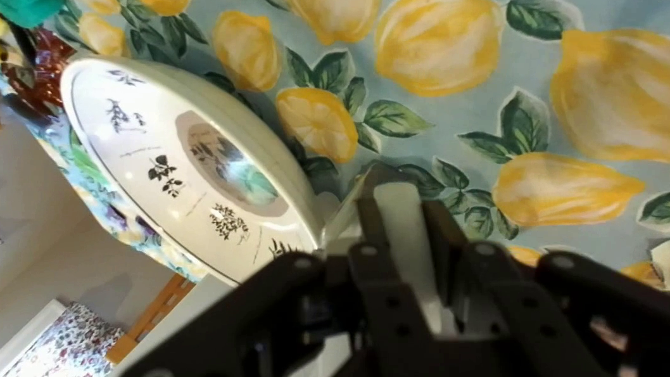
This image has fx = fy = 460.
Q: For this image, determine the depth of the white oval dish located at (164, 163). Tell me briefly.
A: Looks like 0.56 m.
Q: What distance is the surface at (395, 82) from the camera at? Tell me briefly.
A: 0.31 m or so.
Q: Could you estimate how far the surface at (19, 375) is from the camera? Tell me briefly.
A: It's 1.73 m away.
